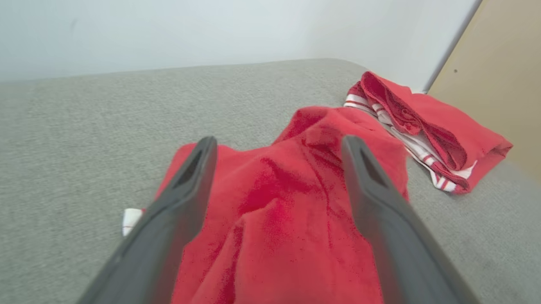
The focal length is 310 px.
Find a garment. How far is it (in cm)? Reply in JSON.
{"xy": [452, 145], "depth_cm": 33.5}
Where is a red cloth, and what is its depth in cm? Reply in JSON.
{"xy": [278, 294], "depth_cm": 10.6}
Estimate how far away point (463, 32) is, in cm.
117.8
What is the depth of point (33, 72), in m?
0.42
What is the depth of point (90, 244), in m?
0.17
